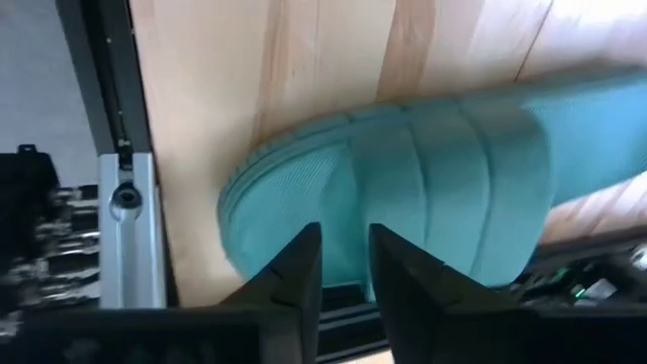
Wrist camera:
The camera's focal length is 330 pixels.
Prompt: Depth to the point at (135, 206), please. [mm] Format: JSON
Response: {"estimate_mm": 146}

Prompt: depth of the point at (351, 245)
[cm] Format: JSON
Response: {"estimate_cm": 15.6}

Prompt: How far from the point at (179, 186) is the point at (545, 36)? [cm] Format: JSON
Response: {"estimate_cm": 19.7}

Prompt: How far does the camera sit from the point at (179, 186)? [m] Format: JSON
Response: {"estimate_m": 0.157}

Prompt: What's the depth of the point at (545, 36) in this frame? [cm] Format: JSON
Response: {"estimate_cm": 16.7}

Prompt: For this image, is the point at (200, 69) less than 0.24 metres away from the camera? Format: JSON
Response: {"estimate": true}

